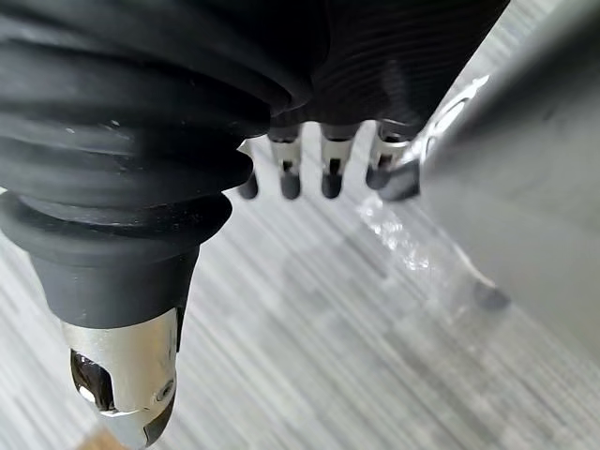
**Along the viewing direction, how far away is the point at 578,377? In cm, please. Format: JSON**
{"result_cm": 56.4}

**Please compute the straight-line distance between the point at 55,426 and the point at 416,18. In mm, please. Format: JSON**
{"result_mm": 1448}

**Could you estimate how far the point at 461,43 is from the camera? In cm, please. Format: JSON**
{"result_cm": 7.5}

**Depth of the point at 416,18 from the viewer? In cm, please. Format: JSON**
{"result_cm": 6.8}

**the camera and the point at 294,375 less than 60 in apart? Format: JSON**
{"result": true}

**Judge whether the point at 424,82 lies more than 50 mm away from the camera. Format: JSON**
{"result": true}

